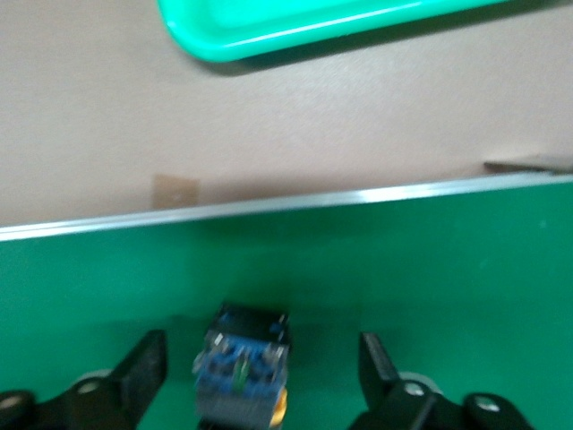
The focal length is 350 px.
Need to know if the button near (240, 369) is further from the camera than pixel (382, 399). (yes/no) Yes
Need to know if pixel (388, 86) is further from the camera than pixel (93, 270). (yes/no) Yes
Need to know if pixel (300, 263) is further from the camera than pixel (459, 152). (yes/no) No
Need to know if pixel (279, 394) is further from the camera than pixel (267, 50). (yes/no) No
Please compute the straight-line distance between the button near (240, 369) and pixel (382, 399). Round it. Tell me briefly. Roughly 5 cm.
